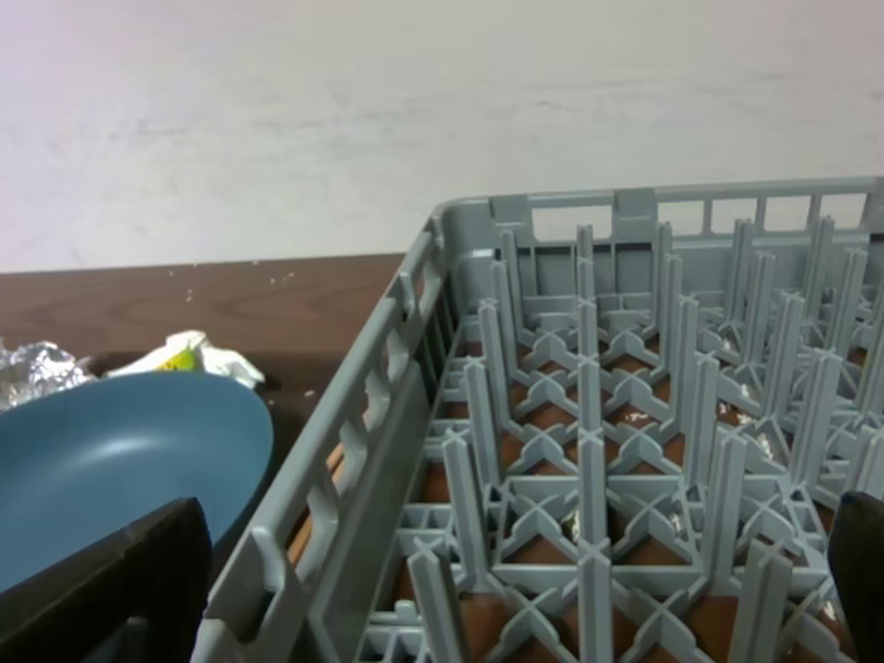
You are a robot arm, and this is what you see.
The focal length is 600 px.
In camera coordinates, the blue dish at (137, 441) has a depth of 366 mm.
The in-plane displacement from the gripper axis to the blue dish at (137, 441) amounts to 242 mm left and 144 mm down.
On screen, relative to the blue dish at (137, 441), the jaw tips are lower.
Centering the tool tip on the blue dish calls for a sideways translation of 242 mm left.
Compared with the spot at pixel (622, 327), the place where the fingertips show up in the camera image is lower.
